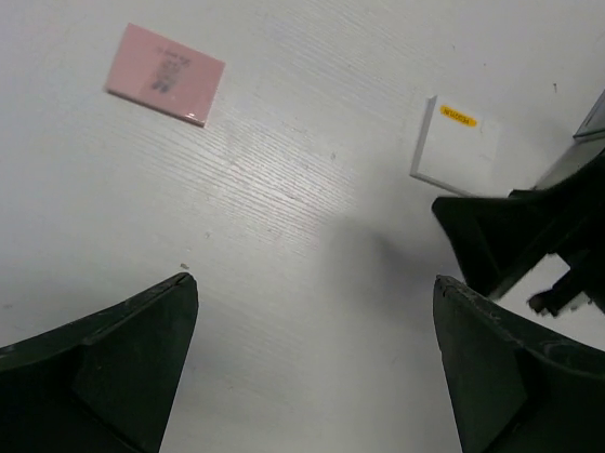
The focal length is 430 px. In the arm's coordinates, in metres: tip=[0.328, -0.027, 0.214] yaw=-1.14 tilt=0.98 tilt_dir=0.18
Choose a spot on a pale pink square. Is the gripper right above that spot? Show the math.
Pale pink square: at (165, 74)
Spot straight below the gripper: (235, 267)
Gap right in the picture ≈ -0.057 m
Gap up in the picture ≈ 0.147 m
Picture right, in the arm's axes = (cos(yaw), sin(yaw)) = (cos(-1.14), sin(-1.14)) = (0.418, -0.909)
Picture up, in the arm's axes = (-sin(yaw), cos(yaw)) = (0.909, 0.418)
Move = gap right · picture right + gap up · picture up = -0.057 · (0.418, -0.909) + 0.147 · (0.909, 0.418) = (0.110, 0.113) m
Goal = tip + move = (0.328, -0.027) + (0.110, 0.113) = (0.438, 0.086) m
Length of the move = √(0.110² + 0.113²) = 0.158 m
Lined up (within 0.02 m)? 0.158 ≥ 0.02, so no
